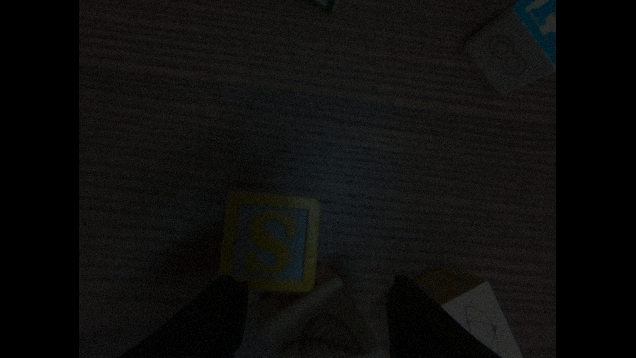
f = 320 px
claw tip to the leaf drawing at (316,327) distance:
0.014 m
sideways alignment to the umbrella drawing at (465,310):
right 0.055 m
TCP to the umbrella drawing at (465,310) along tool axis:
0.007 m
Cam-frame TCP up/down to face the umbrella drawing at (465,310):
down
